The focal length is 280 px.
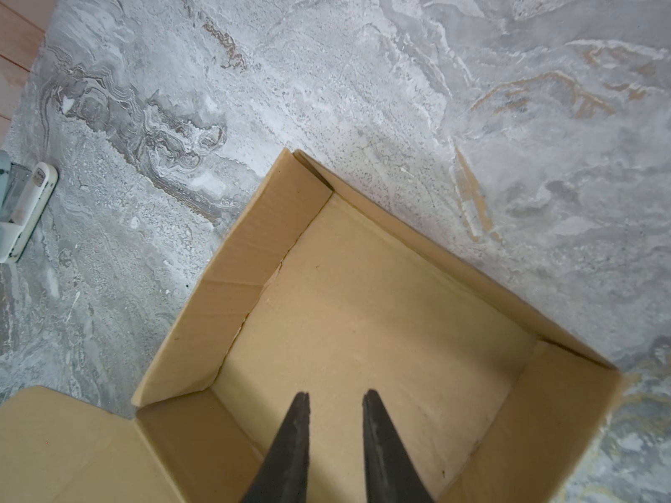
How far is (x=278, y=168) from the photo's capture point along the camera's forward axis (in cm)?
13.7

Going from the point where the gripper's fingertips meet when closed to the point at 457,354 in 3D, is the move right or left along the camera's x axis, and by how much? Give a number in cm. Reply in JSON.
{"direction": "right", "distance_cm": 6.3}

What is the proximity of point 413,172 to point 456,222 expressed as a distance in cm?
3.8

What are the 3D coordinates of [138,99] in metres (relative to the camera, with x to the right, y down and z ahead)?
(-0.187, -0.135, 0.268)

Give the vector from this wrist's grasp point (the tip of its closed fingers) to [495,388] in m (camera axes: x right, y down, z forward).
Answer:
(0.078, 0.014, 0.044)

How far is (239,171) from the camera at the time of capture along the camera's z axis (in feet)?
0.705

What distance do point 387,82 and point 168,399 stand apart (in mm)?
229

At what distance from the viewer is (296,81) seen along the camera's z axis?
0.680 ft

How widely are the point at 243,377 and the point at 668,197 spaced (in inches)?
9.64

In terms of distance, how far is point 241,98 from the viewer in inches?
8.80

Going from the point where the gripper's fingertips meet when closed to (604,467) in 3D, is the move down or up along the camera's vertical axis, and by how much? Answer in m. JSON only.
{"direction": "down", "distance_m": 0.039}

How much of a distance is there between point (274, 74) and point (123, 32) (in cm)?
20.6

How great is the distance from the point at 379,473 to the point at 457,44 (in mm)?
206

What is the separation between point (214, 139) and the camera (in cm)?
22.8

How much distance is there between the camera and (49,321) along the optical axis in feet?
0.885

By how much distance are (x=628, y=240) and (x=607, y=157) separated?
0.129 feet

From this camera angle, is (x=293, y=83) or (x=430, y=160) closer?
(x=430, y=160)

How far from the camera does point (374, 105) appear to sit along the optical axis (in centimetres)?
18.4

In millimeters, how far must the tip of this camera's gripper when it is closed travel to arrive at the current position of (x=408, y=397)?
74

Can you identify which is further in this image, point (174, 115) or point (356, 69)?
point (174, 115)

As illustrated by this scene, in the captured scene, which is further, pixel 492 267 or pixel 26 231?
pixel 26 231

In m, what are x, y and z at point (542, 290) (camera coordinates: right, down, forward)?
(0.103, 0.018, 0.139)

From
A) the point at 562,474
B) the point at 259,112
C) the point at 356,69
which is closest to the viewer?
the point at 562,474

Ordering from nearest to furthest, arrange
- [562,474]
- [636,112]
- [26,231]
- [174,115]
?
[562,474]
[636,112]
[174,115]
[26,231]

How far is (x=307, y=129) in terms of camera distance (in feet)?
0.652

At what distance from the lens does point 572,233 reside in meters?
0.138

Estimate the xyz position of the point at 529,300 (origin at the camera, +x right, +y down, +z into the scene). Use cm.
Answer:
(9.8, 2.3, 14.1)
